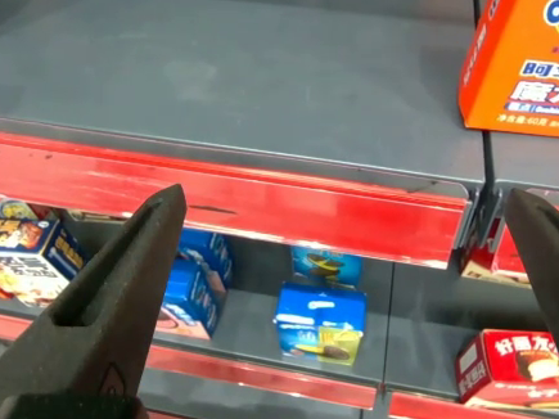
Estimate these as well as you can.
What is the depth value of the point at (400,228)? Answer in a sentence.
It's 21.4 cm away.
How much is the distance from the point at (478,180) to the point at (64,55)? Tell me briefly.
roughly 26.6 cm
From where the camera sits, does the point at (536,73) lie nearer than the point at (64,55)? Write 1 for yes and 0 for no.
1
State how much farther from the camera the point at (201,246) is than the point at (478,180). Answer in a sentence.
The point at (201,246) is 33.3 cm farther back.
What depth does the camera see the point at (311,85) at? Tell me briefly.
Estimated at 25.7 cm.
